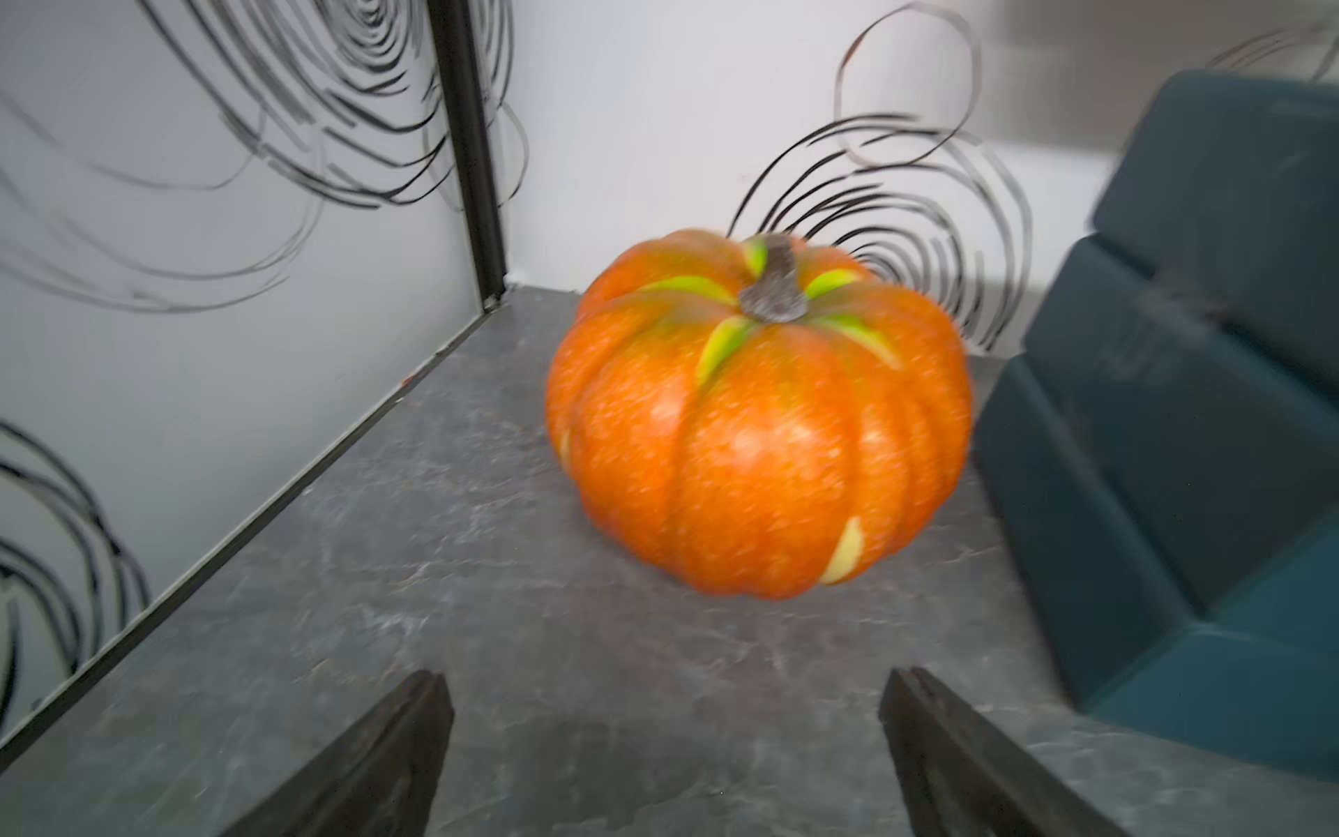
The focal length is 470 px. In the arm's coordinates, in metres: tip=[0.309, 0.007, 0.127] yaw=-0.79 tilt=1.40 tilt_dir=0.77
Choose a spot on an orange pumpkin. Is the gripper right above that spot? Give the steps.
Orange pumpkin: at (754, 427)
Spot straight below the gripper: below the image
Error right in the image ≈ 0.035 m
Error up in the image ≈ 0.099 m
Image right, in the arm's axes = (cos(yaw), sin(yaw)) = (cos(-0.79), sin(-0.79)) = (0.704, -0.710)
Image up, in the arm's axes = (-sin(yaw), cos(yaw)) = (0.710, 0.704)
Move = error right · image right + error up · image up = 0.035 · (0.704, -0.710) + 0.099 · (0.710, 0.704) = (0.095, 0.045) m
Target = tip + move = (0.309, 0.007) + (0.095, 0.045) = (0.404, 0.052) m
Length of the move = √(0.095² + 0.045²) = 0.105 m
Lined up (within 0.02 m)? 0.105 ≥ 0.02, so no
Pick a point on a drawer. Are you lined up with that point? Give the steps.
Drawer: at (1194, 434)
Spot straight below the gripper: below the image
Error right in the image ≈ 0.207 m
Error up in the image ≈ 0.098 m
Image right, in the arm's axes = (cos(yaw), sin(yaw)) = (cos(-0.79), sin(-0.79)) = (0.704, -0.710)
Image up, in the arm's axes = (-sin(yaw), cos(yaw)) = (0.710, 0.704)
Move = error right · image right + error up · image up = 0.207 · (0.704, -0.710) + 0.098 · (0.710, 0.704) = (0.215, -0.078) m
Target = tip + move = (0.309, 0.007) + (0.215, -0.078) = (0.524, -0.071) m
Length of the move = √(0.215² + (-0.078)²) = 0.229 m
Lined up (within 0.02 m)? 0.229 ≥ 0.02, so no
